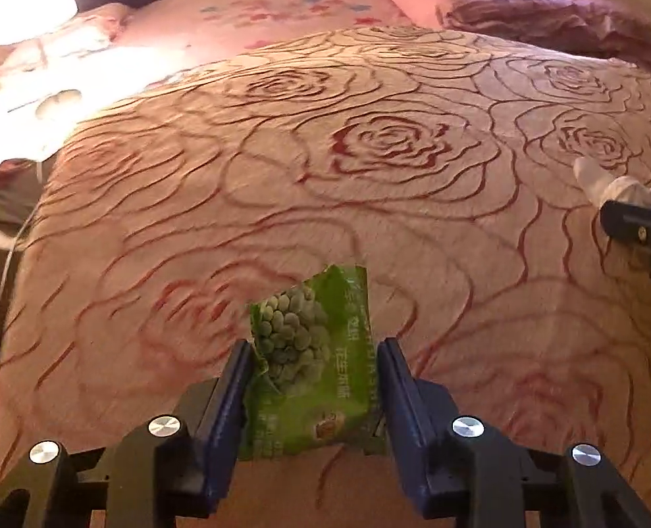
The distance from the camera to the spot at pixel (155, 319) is 15 cm.
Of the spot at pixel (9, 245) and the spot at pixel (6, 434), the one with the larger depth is the spot at pixel (9, 245).
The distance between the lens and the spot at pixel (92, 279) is 16 cm.
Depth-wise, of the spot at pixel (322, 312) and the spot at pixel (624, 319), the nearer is the spot at pixel (322, 312).
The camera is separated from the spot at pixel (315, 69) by 29 cm.
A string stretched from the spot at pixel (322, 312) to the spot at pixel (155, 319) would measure 8 cm.
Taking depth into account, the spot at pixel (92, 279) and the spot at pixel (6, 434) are 8 cm apart.
